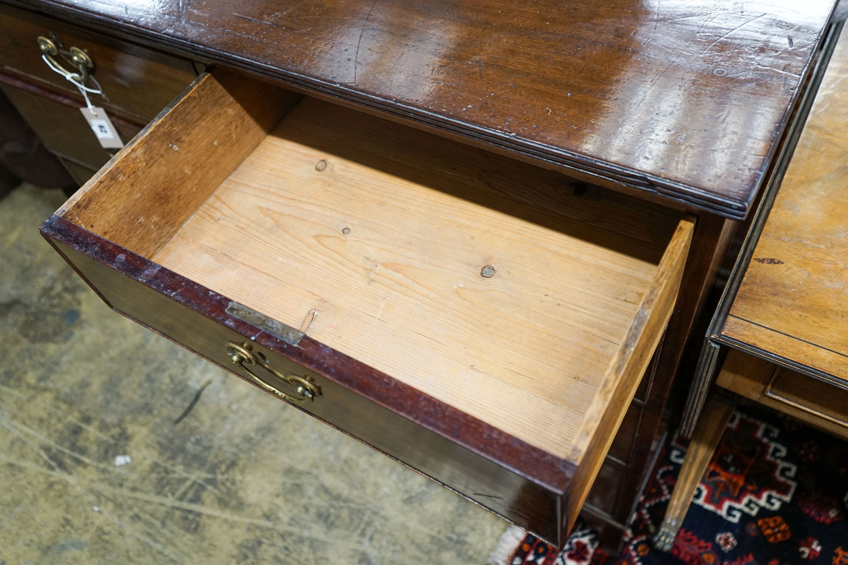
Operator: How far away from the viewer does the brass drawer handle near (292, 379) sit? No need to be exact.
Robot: 74 centimeters
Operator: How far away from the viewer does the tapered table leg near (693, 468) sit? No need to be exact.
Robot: 118 centimeters
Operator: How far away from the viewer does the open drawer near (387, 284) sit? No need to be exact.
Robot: 85 centimeters
